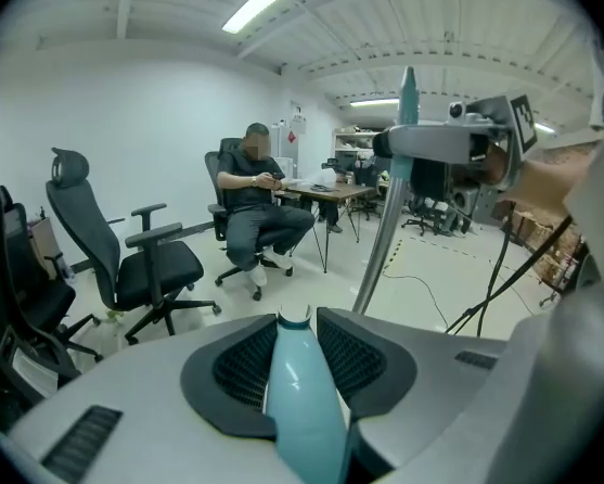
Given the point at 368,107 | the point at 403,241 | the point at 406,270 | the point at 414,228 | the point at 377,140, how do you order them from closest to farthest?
the point at 377,140
the point at 406,270
the point at 403,241
the point at 414,228
the point at 368,107

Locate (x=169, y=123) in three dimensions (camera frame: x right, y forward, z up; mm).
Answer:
(-1606, 1333, 1425)

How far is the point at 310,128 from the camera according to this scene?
304.2 cm

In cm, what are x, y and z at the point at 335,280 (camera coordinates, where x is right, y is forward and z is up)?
(30.2, 144.6, -34.8)

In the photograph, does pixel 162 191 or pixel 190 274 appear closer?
pixel 190 274

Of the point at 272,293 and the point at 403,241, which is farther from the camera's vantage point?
the point at 403,241

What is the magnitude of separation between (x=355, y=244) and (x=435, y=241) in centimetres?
149.0

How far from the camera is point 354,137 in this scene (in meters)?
3.84

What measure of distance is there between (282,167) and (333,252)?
110.4 centimetres

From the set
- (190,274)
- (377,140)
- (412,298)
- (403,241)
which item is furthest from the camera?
(403,241)

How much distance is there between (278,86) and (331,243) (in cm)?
297.0

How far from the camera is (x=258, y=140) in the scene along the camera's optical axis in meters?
1.02

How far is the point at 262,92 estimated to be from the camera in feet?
6.79

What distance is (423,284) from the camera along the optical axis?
1369 millimetres

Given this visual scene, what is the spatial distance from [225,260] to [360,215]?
2.74m

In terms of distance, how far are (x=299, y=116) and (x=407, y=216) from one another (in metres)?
3.13

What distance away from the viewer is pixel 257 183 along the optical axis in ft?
3.39

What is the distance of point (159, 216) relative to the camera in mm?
1674

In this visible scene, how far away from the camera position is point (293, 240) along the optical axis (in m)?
1.27

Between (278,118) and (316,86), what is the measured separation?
4.771 feet

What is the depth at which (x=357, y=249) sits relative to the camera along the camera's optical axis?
1983 millimetres

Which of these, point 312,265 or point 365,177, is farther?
point 365,177

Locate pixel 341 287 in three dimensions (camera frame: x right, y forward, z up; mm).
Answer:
(334, 1368, -387)
